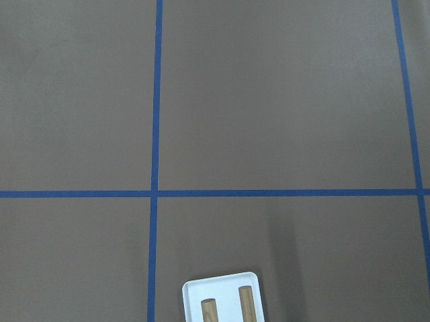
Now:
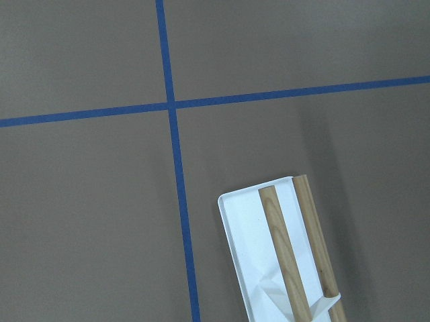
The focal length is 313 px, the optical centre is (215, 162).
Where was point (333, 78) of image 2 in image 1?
[303, 182]
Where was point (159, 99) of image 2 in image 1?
[144, 187]
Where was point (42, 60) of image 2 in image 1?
[49, 143]
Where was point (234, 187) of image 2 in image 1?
[200, 275]
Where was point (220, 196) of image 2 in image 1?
[186, 283]
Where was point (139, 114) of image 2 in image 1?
[124, 198]
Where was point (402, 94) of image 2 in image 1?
[366, 204]
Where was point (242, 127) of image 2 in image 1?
[215, 220]
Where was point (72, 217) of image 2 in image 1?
[51, 286]
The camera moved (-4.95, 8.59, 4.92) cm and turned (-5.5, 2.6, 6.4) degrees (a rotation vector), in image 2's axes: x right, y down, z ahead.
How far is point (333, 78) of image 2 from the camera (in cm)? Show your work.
Same point in image 1: (303, 182)
Lens distortion: small
Corrected for the turn = (303, 182) rotated by (5.5, -2.6, -6.4) degrees = (288, 143)
Shift in y = 143 − 78 = 65 px
Pixels from centre = 143 − 162 = -19 px
Depth = (focal length × move down − pixels from centre × move ahead) / shift = (313 × 8.59 − (-19) × 4.92) / 65 = (2688.67 − (-93.48)) / 65 = 2782.15 / 65 = 42.8 cm
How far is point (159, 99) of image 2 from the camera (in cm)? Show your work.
Same point in image 1: (144, 187)
Lens distortion: small
Corrected for the turn = (144, 187) rotated by (5.5, -2.6, -6.4) degrees = (131, 166)
Shift in y = 166 − 99 = 67 px
Pixels from centre = 166 − 162 = 4 px
Depth = (focal length × move down − pixels from centre × move ahead) / shift = (313 × 8.59 − 4 × 4.92) / 67 = (2688.67 − 19.68) / 67 = 2668.99 / 67 = 39.8 cm
